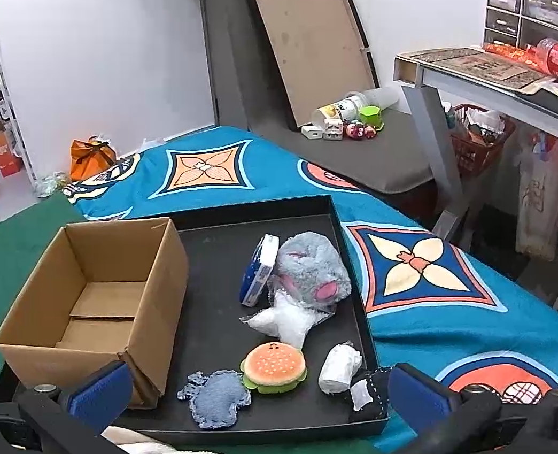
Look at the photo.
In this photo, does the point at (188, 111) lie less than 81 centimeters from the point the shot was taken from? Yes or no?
No.

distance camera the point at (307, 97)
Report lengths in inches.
38.2 inches.

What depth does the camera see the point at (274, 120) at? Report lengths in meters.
0.987 meters.

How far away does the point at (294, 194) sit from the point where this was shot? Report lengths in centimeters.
66.0 centimeters.

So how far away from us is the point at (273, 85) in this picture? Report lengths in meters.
0.955 meters.

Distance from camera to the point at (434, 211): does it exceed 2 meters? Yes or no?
No.

